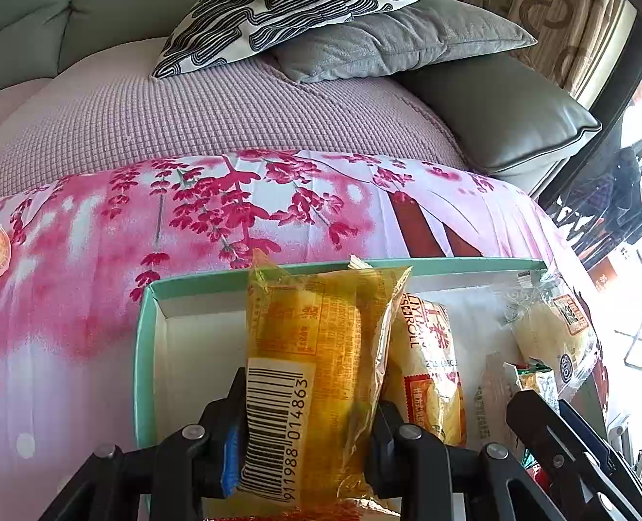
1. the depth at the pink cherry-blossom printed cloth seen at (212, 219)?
About 173 mm
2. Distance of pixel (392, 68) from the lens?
About 346 mm
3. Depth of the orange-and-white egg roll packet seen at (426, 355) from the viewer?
About 104 mm
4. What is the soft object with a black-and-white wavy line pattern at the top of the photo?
A cushion
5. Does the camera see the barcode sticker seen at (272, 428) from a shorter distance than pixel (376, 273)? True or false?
True
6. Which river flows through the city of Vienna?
The Danube
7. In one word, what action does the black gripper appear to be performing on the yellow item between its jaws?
Grasping
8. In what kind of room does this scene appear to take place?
A living room
